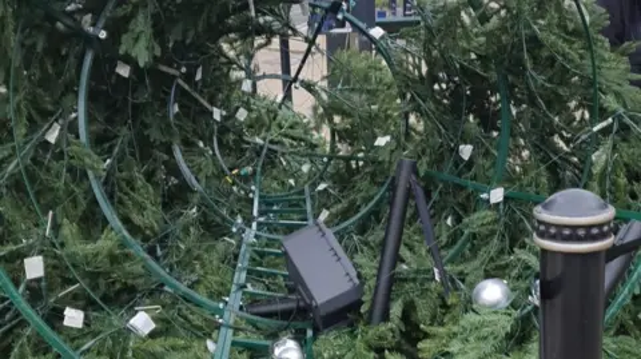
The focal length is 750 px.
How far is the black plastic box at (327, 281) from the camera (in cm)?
266.6
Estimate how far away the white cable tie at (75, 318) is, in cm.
238.5
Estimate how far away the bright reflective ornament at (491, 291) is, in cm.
200.4
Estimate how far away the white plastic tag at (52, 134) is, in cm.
277.2
